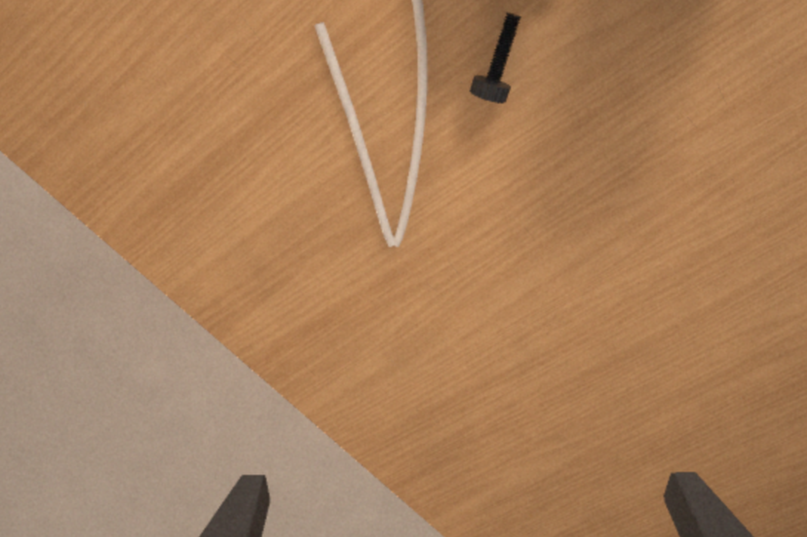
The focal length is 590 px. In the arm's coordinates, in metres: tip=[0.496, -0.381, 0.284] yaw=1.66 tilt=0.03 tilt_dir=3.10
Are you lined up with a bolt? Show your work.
Bolt: at (501, 55)
Spot straight below the gripper: (426, 97)
Offset right in the image ≈ 0.044 m
Offset up in the image ≈ 0.028 m
Image right, in the arm's axes = (cos(yaw), sin(yaw)) = (cos(1.66), sin(1.66)) = (-0.089, 0.996)
Image up, in the arm's axes = (-sin(yaw), cos(yaw)) = (-0.996, -0.089)
Move = offset right × image right + offset up × image up = 0.044 × (-0.089, 0.996) + 0.028 × (-0.996, -0.089) = (-0.032, 0.041) m
Target = tip + move = (0.496, -0.381) + (-0.032, 0.041) = (0.464, -0.340) m
Distance to move = √((-0.032)² + 0.041²) = 0.052 m
Lined up (within 0.02 m)? 0.052 ≥ 0.02, so no
